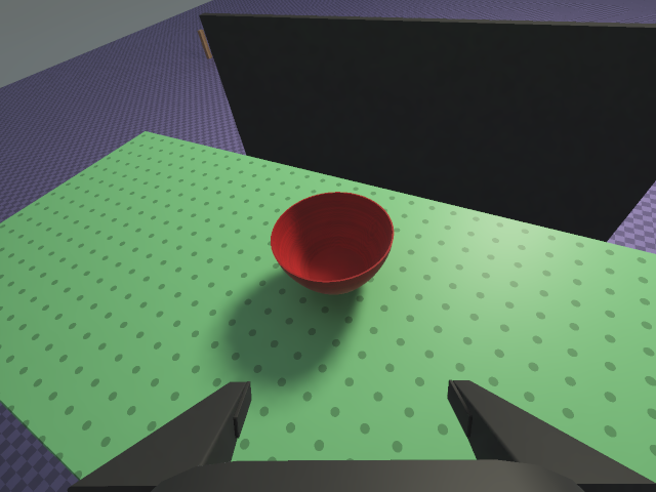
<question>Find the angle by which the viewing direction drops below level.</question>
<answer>48°</answer>
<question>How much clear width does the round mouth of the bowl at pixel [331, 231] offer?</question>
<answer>152 millimetres</answer>
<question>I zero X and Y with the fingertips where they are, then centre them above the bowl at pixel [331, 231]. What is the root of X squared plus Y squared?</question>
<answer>243 millimetres</answer>
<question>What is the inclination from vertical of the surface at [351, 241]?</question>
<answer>33°</answer>
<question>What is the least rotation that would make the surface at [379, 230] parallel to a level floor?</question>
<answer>69°</answer>
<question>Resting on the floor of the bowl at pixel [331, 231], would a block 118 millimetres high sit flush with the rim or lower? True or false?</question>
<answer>False</answer>
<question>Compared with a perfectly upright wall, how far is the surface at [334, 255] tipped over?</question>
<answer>90°</answer>
